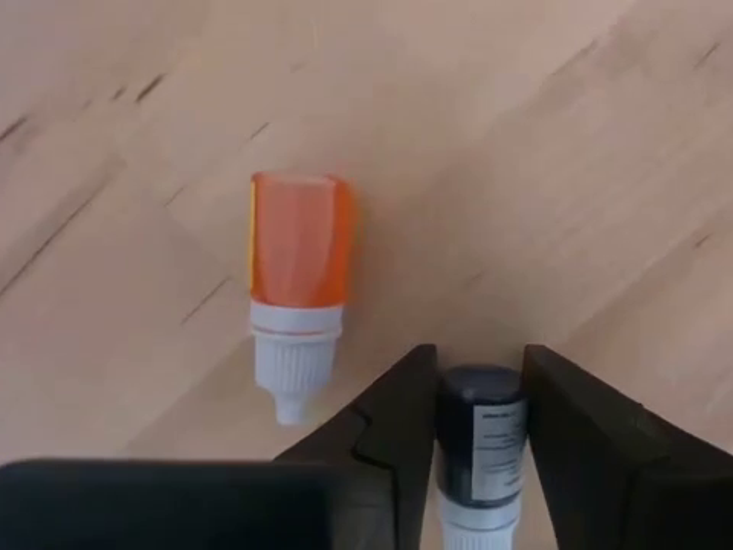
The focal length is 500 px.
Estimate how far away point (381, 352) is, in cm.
10.1
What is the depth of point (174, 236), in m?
0.095
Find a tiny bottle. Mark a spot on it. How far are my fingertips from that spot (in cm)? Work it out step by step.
Where the fingertips would meet: pixel (489, 362), depth ≈ 10.9 cm
Tiny bottle: pixel (301, 207), depth ≈ 7.9 cm
Ahead = object depth - fingertip depth = 7.9 - 10.9 = -3.0 cm
Right of the fingertips ≈ -3.3 cm
Down from the fingertips ≈ -3.0 cm
Distance = √(ahead² + right² + down²) = √((-3.0)² + (-3.3)² + (-3.0)²) = 5.4 cm
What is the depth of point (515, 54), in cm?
9.3
